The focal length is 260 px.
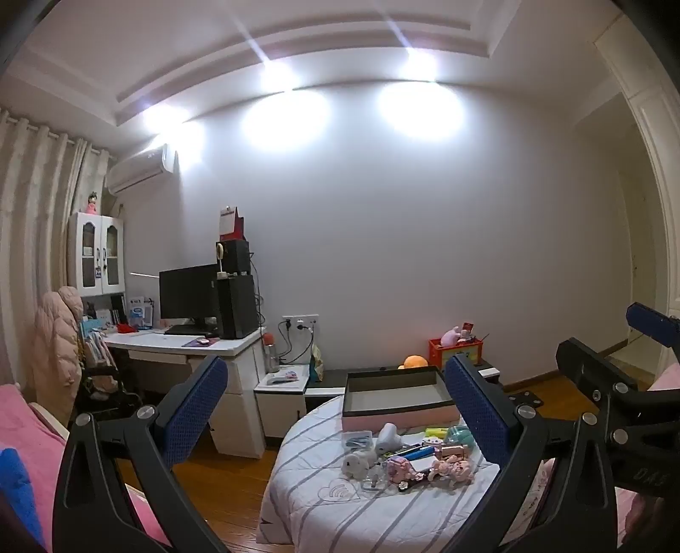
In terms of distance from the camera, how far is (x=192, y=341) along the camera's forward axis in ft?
4.505

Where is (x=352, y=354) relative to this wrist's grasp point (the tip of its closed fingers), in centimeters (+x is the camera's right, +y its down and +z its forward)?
(12.2, 46.2, 157.5)

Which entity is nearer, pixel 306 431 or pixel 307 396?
pixel 306 431

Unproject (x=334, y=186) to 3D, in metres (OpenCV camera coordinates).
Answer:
(0.005, -0.631, 1.683)

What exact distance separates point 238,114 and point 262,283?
1.416 metres

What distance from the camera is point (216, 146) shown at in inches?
69.03

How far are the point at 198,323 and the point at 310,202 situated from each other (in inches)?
46.19

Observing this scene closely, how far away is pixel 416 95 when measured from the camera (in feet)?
5.290

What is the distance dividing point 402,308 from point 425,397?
3.472ft

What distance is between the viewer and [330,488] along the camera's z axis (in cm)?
34.3

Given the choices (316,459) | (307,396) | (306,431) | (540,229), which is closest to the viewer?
(316,459)

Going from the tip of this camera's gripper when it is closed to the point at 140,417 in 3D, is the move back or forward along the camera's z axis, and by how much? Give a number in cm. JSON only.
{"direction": "back", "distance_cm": 6.9}

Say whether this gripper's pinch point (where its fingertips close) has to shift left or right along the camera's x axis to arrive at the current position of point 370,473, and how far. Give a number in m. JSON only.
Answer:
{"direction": "right", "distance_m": 0.065}

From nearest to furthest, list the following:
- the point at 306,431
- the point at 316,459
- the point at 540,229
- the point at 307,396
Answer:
1. the point at 316,459
2. the point at 306,431
3. the point at 307,396
4. the point at 540,229

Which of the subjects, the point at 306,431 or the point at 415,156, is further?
the point at 415,156

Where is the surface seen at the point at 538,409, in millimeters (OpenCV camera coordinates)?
(1440, 907, 1253)

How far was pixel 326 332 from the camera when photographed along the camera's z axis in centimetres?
171.5

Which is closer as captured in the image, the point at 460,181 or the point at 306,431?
the point at 306,431

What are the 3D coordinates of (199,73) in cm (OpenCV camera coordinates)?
(-100.4, -154.5, 130.6)

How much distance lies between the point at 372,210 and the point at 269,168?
793 millimetres

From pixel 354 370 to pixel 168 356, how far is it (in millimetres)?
1170

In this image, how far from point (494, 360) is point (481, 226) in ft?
3.251

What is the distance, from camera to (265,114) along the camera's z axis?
5.627ft

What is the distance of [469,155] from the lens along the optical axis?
1597 mm

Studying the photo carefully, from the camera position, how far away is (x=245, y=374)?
1.307 metres

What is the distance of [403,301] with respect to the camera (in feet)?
5.475

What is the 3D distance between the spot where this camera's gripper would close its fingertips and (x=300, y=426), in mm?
543
